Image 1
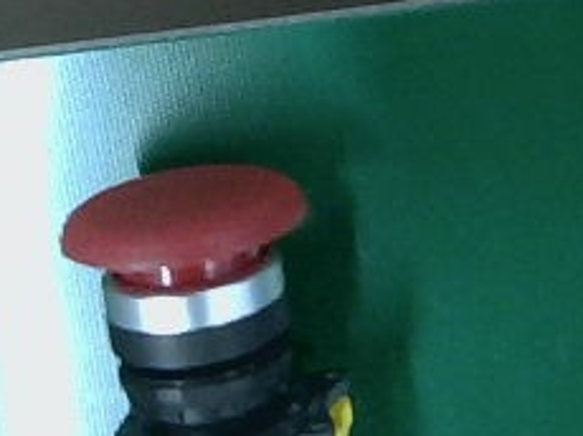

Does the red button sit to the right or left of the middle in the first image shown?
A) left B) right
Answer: A
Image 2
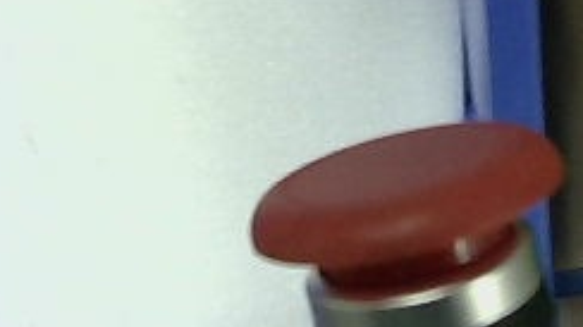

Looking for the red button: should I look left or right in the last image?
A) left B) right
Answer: B
